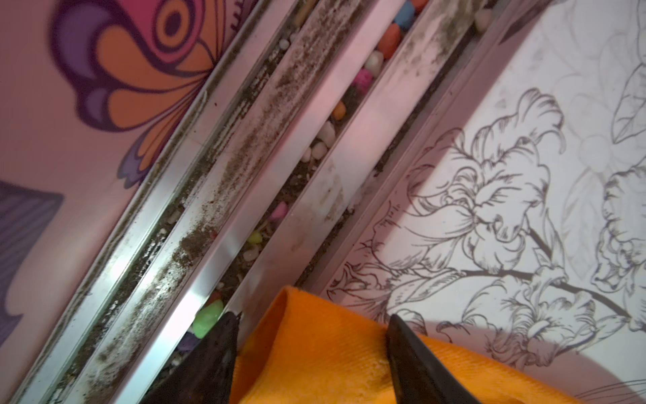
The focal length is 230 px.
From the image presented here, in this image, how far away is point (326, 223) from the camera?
4.02 inches

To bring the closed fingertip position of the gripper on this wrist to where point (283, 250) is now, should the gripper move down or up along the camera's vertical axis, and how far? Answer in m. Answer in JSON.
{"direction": "up", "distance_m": 0.029}

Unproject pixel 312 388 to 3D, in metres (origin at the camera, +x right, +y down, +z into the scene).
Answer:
(0.000, 0.062, 0.079)

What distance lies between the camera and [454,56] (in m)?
0.101

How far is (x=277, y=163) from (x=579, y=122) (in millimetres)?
132

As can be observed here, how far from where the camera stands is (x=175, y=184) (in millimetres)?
117

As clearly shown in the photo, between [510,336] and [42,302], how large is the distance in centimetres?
21.3

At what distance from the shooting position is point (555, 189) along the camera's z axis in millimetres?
103

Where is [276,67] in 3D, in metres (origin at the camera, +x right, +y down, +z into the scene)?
(-0.018, -0.062, 0.115)

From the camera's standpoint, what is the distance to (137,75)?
0.063 meters

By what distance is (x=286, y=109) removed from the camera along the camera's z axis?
118mm

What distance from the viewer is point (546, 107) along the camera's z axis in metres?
0.094

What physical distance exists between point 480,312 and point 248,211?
11.7cm

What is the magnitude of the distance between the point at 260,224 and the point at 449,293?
0.089m

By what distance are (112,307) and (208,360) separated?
0.301 feet

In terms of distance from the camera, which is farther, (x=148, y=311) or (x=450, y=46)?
(x=148, y=311)

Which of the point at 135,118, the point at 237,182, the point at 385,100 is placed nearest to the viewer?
the point at 135,118

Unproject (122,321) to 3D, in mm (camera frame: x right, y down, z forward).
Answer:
(-103, 63, 123)

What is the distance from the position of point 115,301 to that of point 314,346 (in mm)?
115

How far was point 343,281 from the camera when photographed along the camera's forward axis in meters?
0.095

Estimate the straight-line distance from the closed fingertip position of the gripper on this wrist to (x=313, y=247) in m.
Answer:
0.030

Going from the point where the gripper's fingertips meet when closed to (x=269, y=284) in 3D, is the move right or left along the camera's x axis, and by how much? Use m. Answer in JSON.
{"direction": "left", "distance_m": 0.020}

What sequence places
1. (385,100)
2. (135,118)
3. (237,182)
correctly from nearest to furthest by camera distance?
(135,118) → (385,100) → (237,182)

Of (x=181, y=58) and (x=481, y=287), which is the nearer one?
(x=181, y=58)

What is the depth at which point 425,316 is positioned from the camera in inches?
3.99

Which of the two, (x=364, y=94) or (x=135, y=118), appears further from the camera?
(x=364, y=94)

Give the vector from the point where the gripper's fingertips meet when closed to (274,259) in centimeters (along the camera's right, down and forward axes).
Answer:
(-1.7, -2.5, 0.6)
